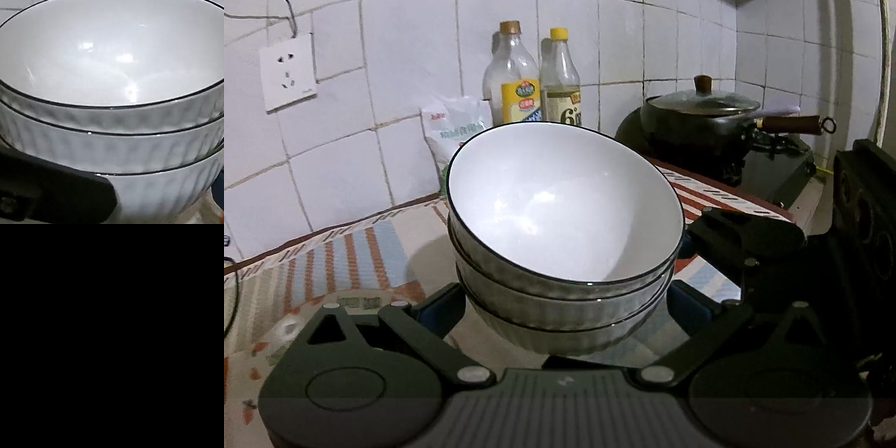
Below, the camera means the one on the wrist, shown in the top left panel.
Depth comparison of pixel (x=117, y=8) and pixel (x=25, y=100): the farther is pixel (x=117, y=8).
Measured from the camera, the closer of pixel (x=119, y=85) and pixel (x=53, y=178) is pixel (x=53, y=178).
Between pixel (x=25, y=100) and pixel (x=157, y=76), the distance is 4in.
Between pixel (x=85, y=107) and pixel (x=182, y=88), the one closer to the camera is pixel (x=85, y=107).
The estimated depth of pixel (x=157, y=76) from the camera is 7in.
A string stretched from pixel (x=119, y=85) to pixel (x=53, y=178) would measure 4in.
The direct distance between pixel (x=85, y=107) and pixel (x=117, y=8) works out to 4in.
